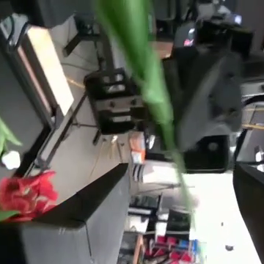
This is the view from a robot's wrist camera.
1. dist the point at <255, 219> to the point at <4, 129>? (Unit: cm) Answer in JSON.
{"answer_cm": 64.0}
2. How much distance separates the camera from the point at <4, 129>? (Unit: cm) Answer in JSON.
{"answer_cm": 61.7}
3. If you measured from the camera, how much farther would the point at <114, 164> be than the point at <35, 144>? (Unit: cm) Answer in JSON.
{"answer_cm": 380.2}
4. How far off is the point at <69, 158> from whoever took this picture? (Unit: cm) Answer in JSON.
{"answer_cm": 285.6}
